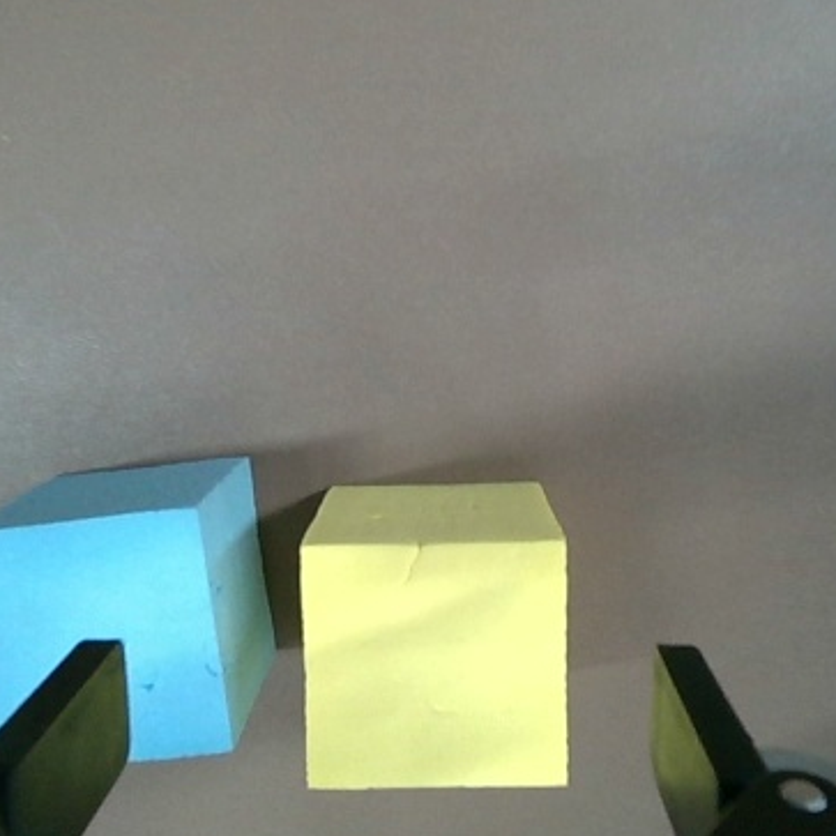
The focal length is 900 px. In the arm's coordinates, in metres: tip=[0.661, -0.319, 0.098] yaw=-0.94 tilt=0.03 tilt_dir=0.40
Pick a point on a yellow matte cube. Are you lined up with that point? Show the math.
Yellow matte cube: pixel (429, 583)
Spot straight below the gripper: (398, 619)
Offset right in the picture ≈ 0.007 m
Offset up in the picture ≈ 0.008 m
Picture right, in the arm's axes = (cos(yaw), sin(yaw)) = (cos(-0.94), sin(-0.94)) = (0.590, -0.808)
Picture up, in the arm's axes = (-sin(yaw), cos(yaw)) = (0.808, 0.590)
Move = offset right × picture right + offset up × picture up = 0.007 × (0.590, -0.808) + 0.008 × (0.808, 0.590) = (0.011, -0.001) m
Target = tip + move = (0.661, -0.319) + (0.011, -0.001) = (0.672, -0.320) m
Length of the move = √(0.011² + (-0.001)²) = 0.011 m
Lined up (within 0.02 m)? 0.011 < 0.02, so yes
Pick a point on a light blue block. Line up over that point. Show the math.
Light blue block: pixel (139, 556)
Spot straight below the gripper: (398, 619)
Offset right in the picture ≈ -0.060 m
Offset up in the picture ≈ 0.015 m
Picture right, in the arm's axes = (cos(yaw), sin(yaw)) = (cos(-0.94), sin(-0.94)) = (0.590, -0.808)
Picture up, in the arm's axes = (-sin(yaw), cos(yaw)) = (0.808, 0.590)
Move = offset right × picture right + offset up × picture up = -0.060 × (0.590, -0.808) + 0.015 × (0.808, 0.590) = (-0.023, 0.057) m
Target = tip + move = (0.661, -0.319) + (-0.023, 0.057) = (0.638, -0.262) m
Length of the move = √((-0.023)² + 0.057²) = 0.061 m
Lined up to begin with (within 0.02 m)? 0.061 ≥ 0.02, so no
